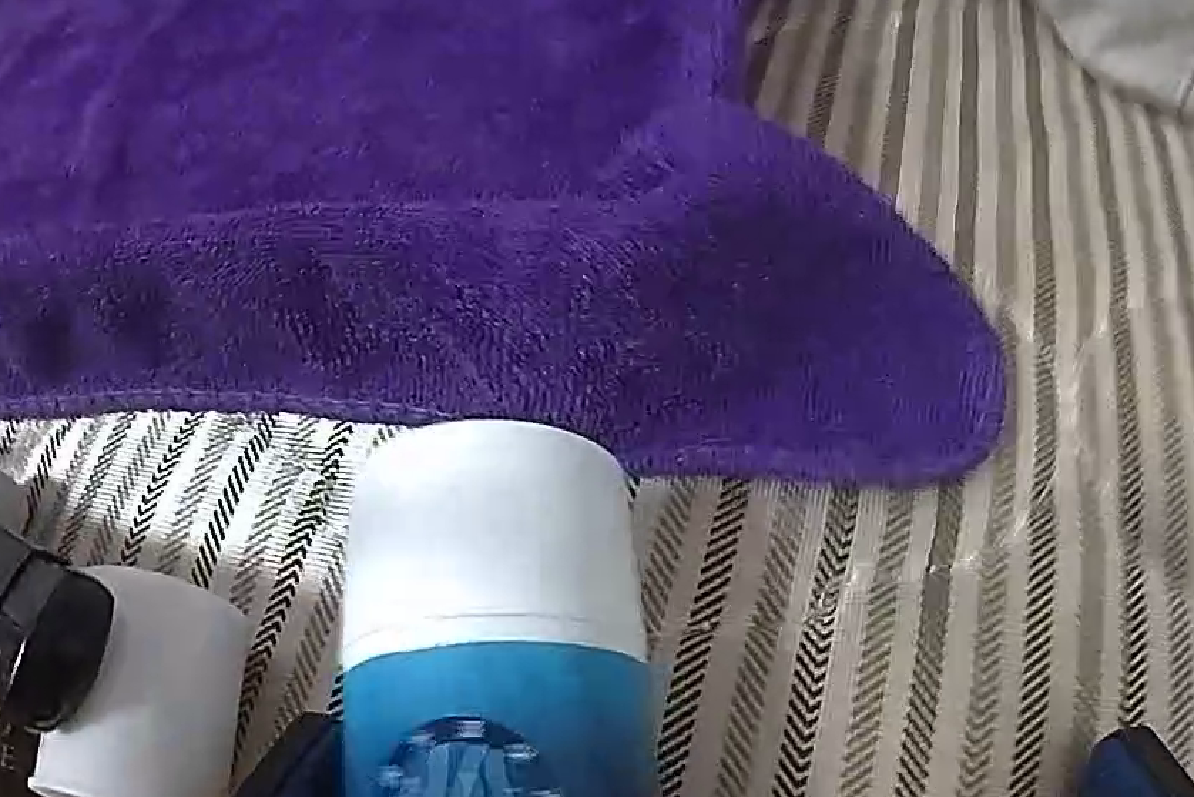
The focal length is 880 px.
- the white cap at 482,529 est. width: 3.3 centimeters
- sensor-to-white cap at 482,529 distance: 8.9 centimeters
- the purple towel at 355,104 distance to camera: 16.6 centimeters
